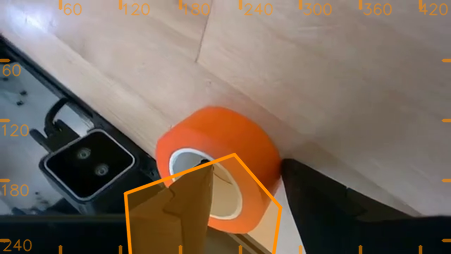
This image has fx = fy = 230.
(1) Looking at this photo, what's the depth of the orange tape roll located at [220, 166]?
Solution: The orange tape roll located at [220, 166] sits about 9.7 cm away.
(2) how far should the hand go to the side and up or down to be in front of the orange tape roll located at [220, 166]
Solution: 1.3 cm left and 0.7 cm up, roughly.
